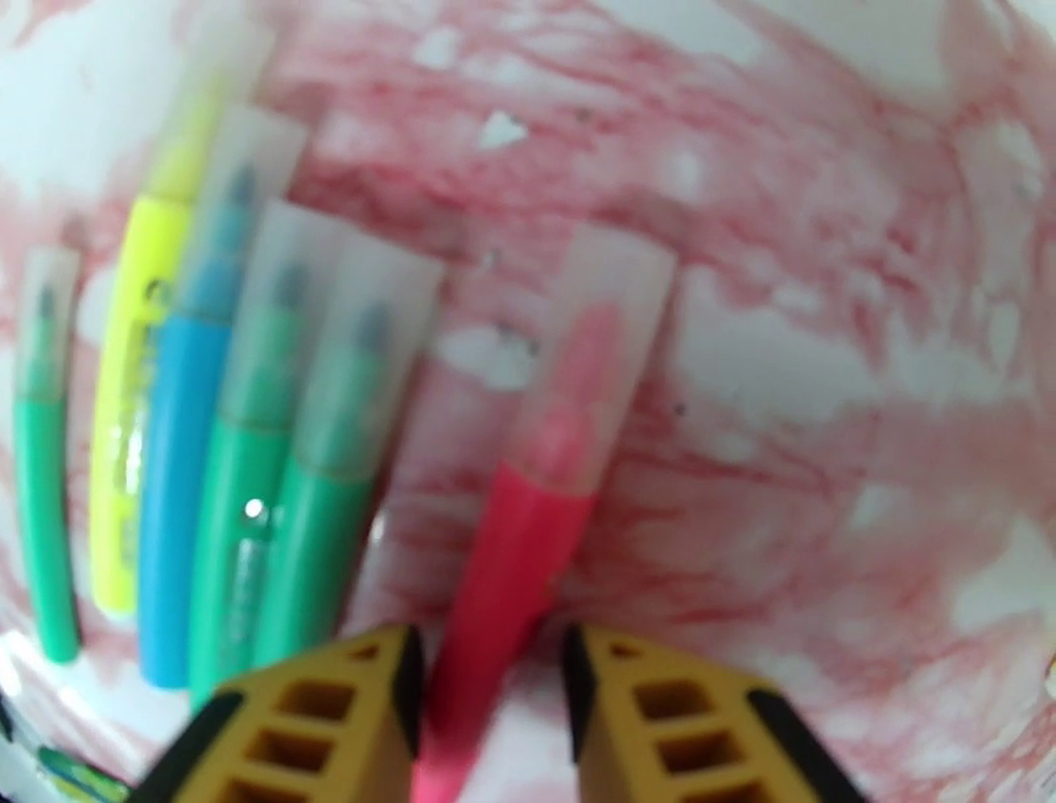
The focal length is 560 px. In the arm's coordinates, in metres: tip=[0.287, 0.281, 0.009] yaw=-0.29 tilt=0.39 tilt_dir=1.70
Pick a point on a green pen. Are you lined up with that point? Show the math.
Green pen: at (53, 268)
Going straight down, the gripper lands at: (512, 653)
Gap right in the image ≈ -0.103 m
Gap up in the image ≈ 0.075 m
Image right, in the arm's axes = (cos(yaw), sin(yaw)) = (cos(-0.29), sin(-0.29)) = (0.958, -0.286)
Image up, in the arm's axes = (-sin(yaw), cos(yaw)) = (0.286, 0.958)
Move = gap right × image right + gap up × image up = -0.103 × (0.958, -0.286) + 0.075 × (0.286, 0.958) = (-0.077, 0.101) m
New position = tip + move = (0.287, 0.281) + (-0.077, 0.101) = (0.210, 0.382) m
Distance to move = √((-0.077)² + 0.101²) = 0.127 m
Lined up (within 0.02 m)? 0.127 ≥ 0.02, so no
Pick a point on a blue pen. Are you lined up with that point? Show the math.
Blue pen: at (258, 148)
Going straight down, the gripper lands at: (512, 653)
Gap right in the image ≈ -0.041 m
Gap up in the image ≈ 0.088 m
Image right, in the arm's axes = (cos(yaw), sin(yaw)) = (cos(-0.29), sin(-0.29)) = (0.958, -0.286)
Image up, in the arm's axes = (-sin(yaw), cos(yaw)) = (0.286, 0.958)
Move = gap right × image right + gap up × image up = -0.041 × (0.958, -0.286) + 0.088 × (0.286, 0.958) = (-0.014, 0.096) m
New position = tip + move = (0.287, 0.281) + (-0.014, 0.096) = (0.273, 0.377) m
Distance to move = √((-0.014)² + 0.096²) = 0.097 m
Lined up (within 0.02 m)? 0.097 ≥ 0.02, so no
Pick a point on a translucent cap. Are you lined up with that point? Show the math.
Translucent cap: at (614, 285)
Going straight down, the gripper lands at: (512, 653)
Gap right in the image ≈ 0.016 m
Gap up in the image ≈ 0.063 m
Image right, in the arm's axes = (cos(yaw), sin(yaw)) = (cos(-0.29), sin(-0.29)) = (0.958, -0.286)
Image up, in the arm's axes = (-sin(yaw), cos(yaw)) = (0.286, 0.958)
Move = gap right × image right + gap up × image up = 0.016 × (0.958, -0.286) + 0.063 × (0.286, 0.958) = (0.033, 0.056) m
New position = tip + move = (0.287, 0.281) + (0.033, 0.056) = (0.320, 0.337) m
Distance to move = √(0.033² + 0.056²) = 0.065 m
Lined up (within 0.02 m)? 0.065 ≥ 0.02, so no
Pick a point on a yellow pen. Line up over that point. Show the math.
Yellow pen: at (229, 60)
Going straight down, the gripper lands at: (512, 653)
Gap right in the image ≈ -0.053 m
Gap up in the image ≈ 0.111 m
Image right, in the arm's axes = (cos(yaw), sin(yaw)) = (cos(-0.29), sin(-0.29)) = (0.958, -0.286)
Image up, in the arm's axes = (-sin(yaw), cos(yaw)) = (0.286, 0.958)
Move = gap right × image right + gap up × image up = -0.053 × (0.958, -0.286) + 0.111 × (0.286, 0.958) = (-0.019, 0.121) m
New position = tip + move = (0.287, 0.281) + (-0.019, 0.121) = (0.268, 0.402) m
Distance to move = √((-0.019)² + 0.121²) = 0.122 m
Lined up before moving (within 0.02 m)? 0.122 ≥ 0.02, so no
